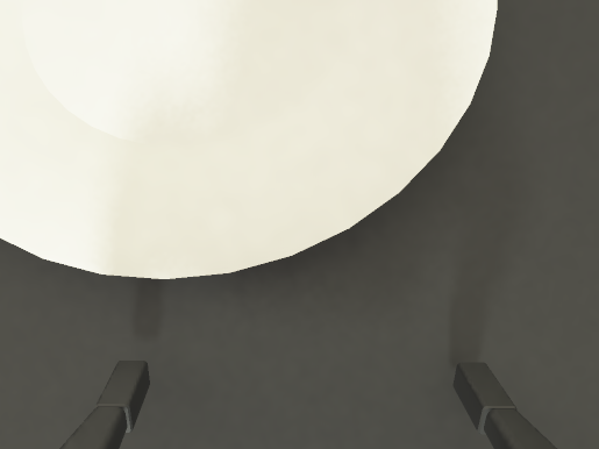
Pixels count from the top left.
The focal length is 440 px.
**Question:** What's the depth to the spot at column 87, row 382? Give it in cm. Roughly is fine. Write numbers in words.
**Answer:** fifteen centimetres

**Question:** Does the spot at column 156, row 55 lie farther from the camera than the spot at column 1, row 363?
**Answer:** yep

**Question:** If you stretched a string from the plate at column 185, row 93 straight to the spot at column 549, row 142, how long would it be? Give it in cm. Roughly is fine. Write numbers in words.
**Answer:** fourteen centimetres

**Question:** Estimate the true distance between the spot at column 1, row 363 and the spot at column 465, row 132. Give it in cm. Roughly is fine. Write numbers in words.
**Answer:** nineteen centimetres

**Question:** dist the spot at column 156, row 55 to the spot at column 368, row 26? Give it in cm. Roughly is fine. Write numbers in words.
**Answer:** nine centimetres

